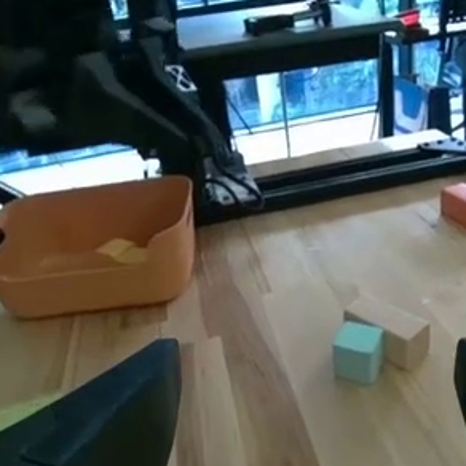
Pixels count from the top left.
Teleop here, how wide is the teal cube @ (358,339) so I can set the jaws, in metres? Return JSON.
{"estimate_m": 0.034}
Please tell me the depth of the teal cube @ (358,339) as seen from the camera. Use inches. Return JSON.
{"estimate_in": 14.6}
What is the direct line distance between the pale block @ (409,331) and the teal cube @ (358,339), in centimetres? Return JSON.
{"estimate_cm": 3.7}
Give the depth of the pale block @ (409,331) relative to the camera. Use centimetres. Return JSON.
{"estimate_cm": 37.3}
